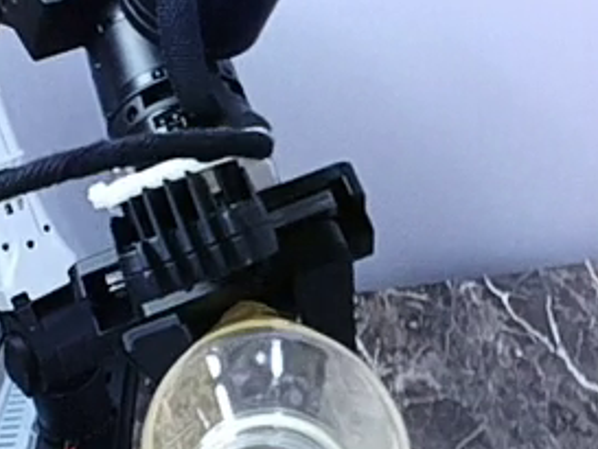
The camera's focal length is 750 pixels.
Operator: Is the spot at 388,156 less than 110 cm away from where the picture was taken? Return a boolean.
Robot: True
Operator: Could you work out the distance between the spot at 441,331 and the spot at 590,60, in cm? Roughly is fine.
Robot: Roughly 32 cm.
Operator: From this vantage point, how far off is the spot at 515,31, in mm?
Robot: Roughly 696 mm.
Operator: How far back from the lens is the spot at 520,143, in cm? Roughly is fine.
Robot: Roughly 75 cm.
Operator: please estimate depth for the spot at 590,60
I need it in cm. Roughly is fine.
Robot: Roughly 72 cm.
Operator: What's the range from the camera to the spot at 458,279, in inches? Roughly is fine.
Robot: Roughly 32 in.
